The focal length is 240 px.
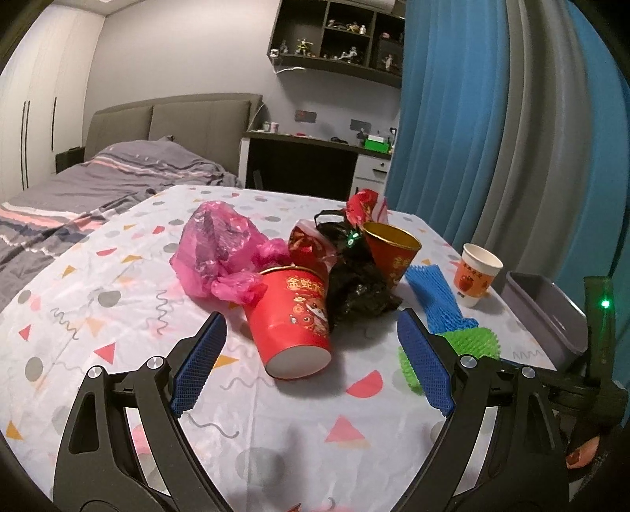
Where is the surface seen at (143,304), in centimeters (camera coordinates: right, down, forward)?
(-18.3, 5.7, 20.8)

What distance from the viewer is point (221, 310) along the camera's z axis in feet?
0.76

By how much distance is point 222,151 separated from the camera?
1.48m

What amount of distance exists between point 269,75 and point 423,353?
205.6 cm

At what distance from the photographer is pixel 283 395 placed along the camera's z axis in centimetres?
16.0

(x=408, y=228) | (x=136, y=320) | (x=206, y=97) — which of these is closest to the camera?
(x=136, y=320)

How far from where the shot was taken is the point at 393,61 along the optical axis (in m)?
1.33

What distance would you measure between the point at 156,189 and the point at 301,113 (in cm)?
127.3

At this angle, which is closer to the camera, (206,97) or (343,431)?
(343,431)

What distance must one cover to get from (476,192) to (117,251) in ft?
2.80

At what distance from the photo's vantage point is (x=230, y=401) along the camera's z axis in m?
0.14

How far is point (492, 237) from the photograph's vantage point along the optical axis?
1.636 ft

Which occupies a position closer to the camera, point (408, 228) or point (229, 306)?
point (229, 306)

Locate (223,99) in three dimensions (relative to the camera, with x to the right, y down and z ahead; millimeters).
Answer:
(-677, -1155, 1471)

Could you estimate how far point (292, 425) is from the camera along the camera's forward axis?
0.450ft

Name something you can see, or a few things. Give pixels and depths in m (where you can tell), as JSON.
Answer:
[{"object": "pink plastic bag", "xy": [221, 248], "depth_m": 0.230}, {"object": "green foam net", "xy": [468, 338]}, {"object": "red paper cup", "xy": [293, 319], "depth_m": 0.167}, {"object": "crumpled black bag", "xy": [356, 284], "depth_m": 0.211}]

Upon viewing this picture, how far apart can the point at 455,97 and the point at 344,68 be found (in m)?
1.09

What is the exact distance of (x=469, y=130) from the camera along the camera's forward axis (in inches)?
23.55
